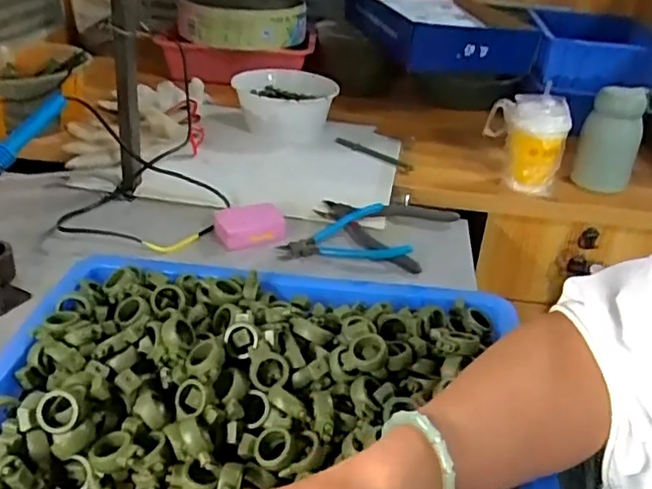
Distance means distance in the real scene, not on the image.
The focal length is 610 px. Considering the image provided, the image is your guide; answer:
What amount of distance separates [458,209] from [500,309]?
0.367 meters

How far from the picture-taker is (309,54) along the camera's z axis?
47.55 inches

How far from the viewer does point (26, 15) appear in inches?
50.09

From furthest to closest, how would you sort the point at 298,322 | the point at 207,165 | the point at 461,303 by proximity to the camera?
the point at 207,165, the point at 461,303, the point at 298,322

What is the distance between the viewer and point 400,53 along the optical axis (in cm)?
96.9

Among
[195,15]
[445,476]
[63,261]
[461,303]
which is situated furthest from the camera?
[195,15]

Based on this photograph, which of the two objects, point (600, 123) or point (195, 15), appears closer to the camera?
point (600, 123)

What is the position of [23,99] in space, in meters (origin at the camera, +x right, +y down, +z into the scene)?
(-0.438, -0.211, 0.893)

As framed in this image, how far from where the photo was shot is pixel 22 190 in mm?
808

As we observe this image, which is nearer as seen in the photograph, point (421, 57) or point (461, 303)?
point (461, 303)

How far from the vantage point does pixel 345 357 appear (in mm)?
426

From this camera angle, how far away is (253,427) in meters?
0.410

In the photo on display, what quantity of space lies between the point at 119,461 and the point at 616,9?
1232 millimetres

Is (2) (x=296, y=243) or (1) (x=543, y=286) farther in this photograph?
(1) (x=543, y=286)

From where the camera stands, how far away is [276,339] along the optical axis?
43.5 centimetres

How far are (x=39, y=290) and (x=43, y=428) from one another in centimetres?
27.3

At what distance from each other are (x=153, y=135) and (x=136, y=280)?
49.8 cm

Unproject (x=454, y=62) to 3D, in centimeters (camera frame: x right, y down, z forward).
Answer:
(20.5, -29.2, 96.7)

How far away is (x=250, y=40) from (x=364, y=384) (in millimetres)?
940

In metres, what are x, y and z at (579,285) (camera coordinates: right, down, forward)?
(0.159, 0.026, 0.378)

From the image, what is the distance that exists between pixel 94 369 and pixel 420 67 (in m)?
0.717

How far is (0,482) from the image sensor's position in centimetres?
35.2

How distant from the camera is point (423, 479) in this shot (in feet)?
0.902
